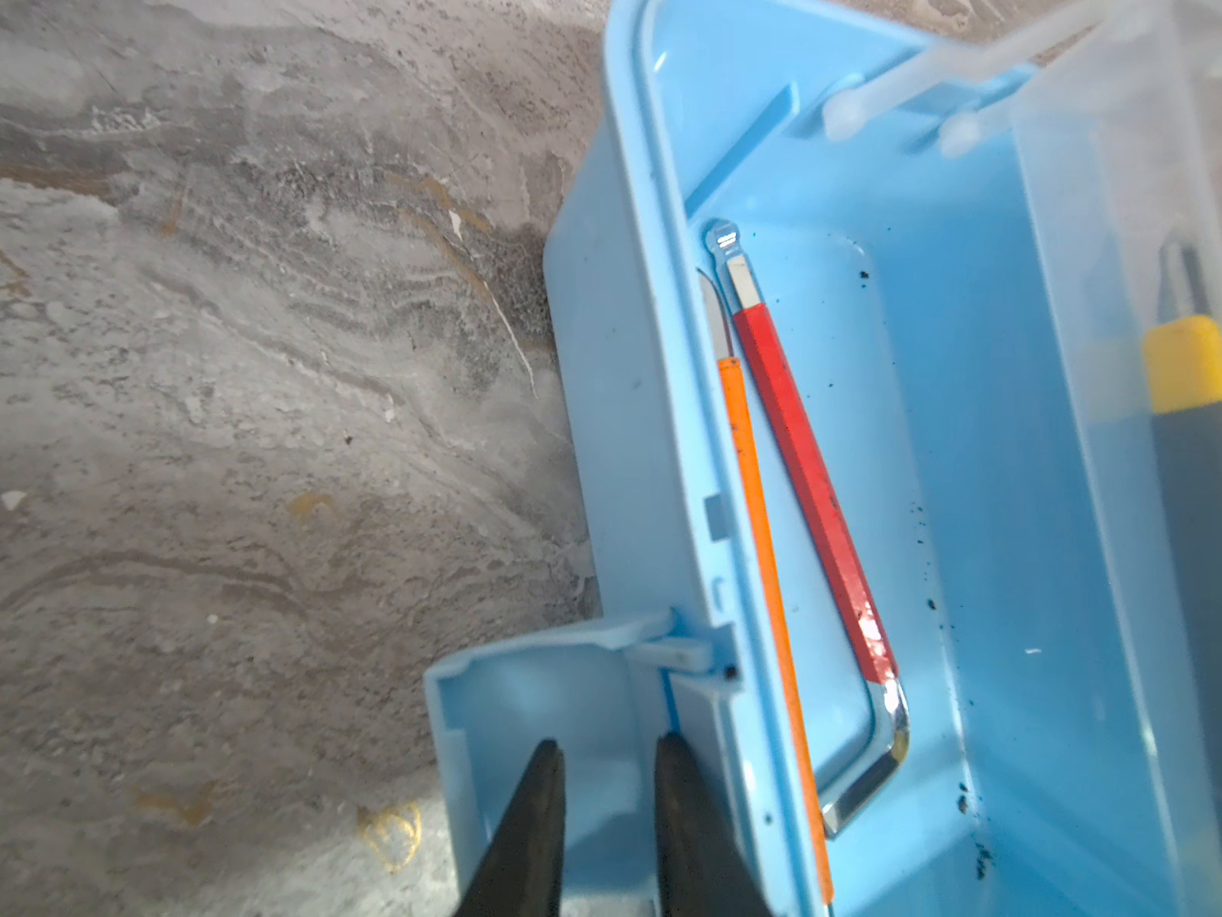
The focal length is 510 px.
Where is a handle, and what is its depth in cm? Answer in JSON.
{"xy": [754, 319], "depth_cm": 16.4}
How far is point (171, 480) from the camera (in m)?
0.114
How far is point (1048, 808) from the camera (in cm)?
17.4
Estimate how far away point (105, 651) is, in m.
0.106
